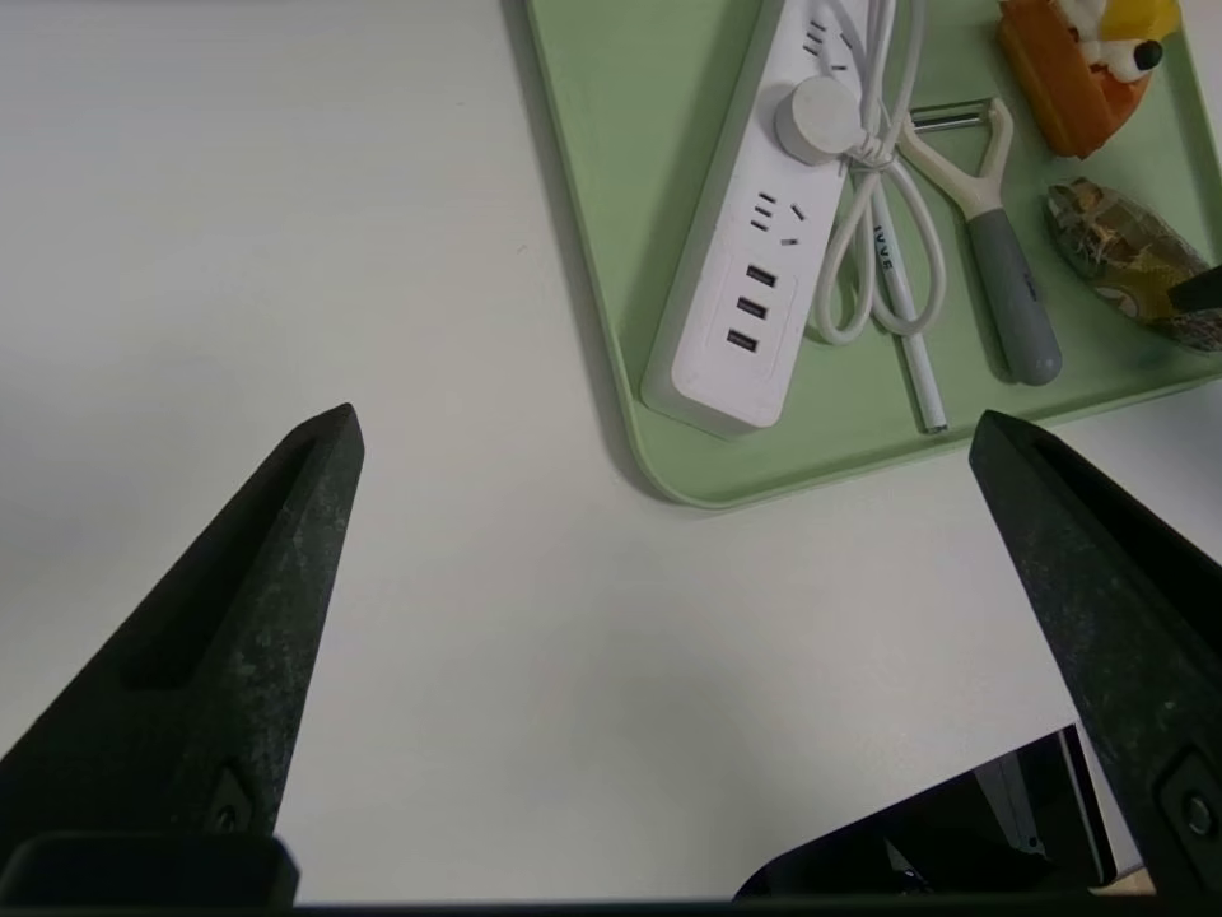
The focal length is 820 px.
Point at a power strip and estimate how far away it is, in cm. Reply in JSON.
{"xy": [718, 373], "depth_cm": 30.6}
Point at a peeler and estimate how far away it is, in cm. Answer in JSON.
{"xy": [1030, 345], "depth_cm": 37.5}
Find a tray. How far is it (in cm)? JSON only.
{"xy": [639, 55], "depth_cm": 34.6}
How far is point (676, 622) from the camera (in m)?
0.324
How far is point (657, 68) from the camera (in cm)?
34.8
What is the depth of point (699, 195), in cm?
34.7
